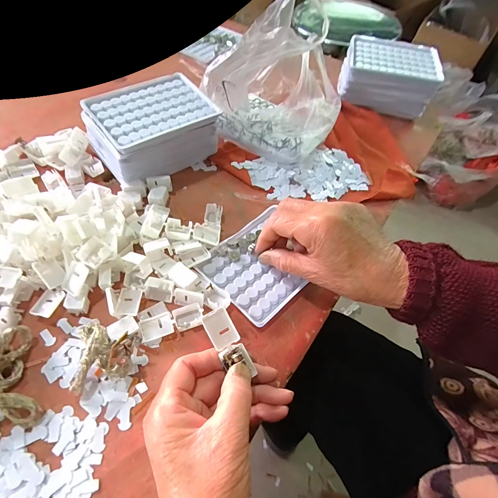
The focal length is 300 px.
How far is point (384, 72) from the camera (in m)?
0.443
